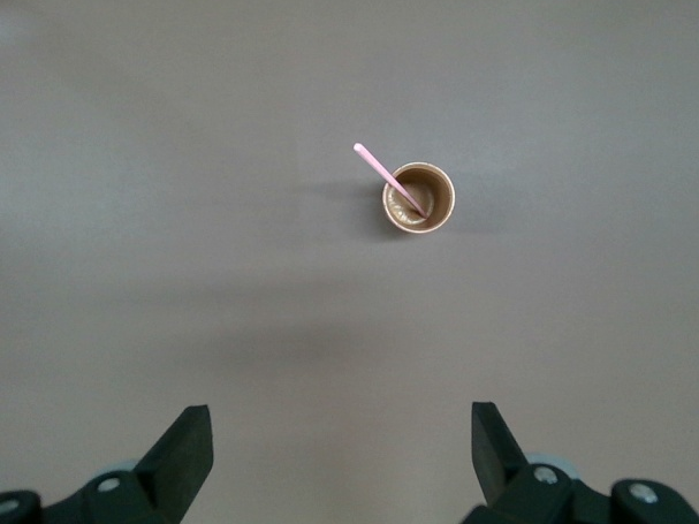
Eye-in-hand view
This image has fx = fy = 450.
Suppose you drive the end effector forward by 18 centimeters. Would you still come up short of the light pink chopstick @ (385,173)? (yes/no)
Yes

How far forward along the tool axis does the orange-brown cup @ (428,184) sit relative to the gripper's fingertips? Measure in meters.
0.418 meters

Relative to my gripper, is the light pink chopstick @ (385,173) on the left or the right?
Right

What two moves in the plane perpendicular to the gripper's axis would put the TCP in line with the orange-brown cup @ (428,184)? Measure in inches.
Right 3.5 inches; up 3.7 inches

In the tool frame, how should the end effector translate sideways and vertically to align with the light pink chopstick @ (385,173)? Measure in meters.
Right 0.029 meters; up 0.104 meters

